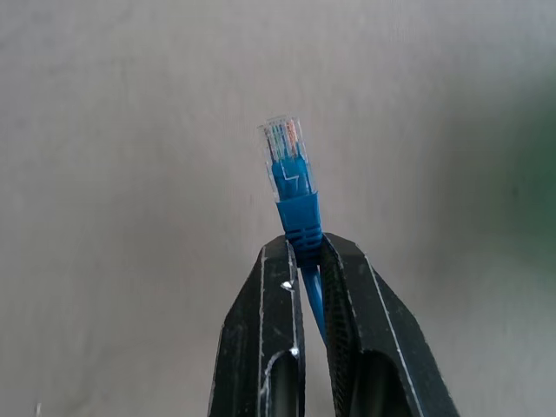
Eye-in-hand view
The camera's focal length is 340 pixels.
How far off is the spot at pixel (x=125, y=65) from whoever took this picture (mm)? 118
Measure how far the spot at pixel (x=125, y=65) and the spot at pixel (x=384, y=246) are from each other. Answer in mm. 111
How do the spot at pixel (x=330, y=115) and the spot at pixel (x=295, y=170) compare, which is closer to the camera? spot at pixel (x=295, y=170)
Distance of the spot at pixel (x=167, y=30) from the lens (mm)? 118
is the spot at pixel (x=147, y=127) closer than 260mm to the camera yes
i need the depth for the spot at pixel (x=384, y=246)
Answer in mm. 123
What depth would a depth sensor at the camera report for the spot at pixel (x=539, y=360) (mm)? 127
